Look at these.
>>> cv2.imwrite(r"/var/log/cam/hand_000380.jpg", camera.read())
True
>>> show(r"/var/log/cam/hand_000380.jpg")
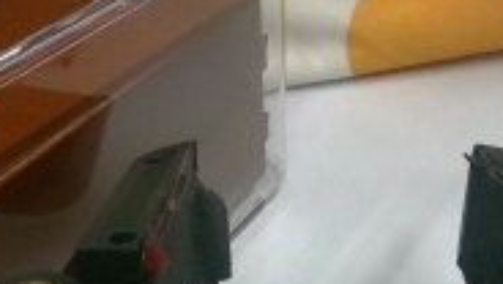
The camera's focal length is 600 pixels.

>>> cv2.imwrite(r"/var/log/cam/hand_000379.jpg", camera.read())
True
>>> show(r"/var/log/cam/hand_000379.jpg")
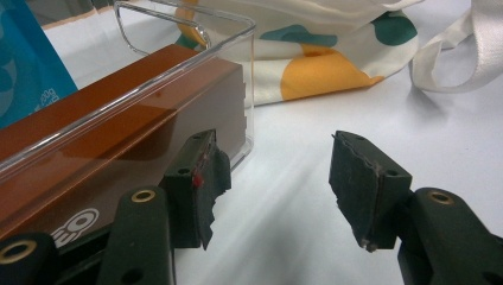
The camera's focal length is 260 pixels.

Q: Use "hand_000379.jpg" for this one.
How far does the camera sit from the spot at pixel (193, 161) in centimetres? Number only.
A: 6.9
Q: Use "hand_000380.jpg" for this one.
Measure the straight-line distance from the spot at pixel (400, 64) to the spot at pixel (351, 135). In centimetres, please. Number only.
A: 3.3
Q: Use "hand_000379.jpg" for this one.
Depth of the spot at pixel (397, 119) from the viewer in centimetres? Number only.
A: 18.8
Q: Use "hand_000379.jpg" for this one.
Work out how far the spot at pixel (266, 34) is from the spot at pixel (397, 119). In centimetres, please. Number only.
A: 11.8
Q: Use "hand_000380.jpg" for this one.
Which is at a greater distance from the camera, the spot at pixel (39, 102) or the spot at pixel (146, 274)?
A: spot at pixel (39, 102)
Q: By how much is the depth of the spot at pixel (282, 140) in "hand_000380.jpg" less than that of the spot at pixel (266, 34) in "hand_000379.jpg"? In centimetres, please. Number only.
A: 4.3
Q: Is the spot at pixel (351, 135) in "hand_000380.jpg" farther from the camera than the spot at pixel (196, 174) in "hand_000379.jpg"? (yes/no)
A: Yes
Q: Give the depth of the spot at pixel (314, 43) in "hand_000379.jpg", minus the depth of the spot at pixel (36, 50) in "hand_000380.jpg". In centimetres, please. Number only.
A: 11.9
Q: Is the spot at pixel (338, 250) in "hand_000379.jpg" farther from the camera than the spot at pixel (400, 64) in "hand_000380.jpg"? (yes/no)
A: No
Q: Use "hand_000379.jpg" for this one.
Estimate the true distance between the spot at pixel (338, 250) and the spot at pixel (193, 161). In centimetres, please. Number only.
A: 9.1
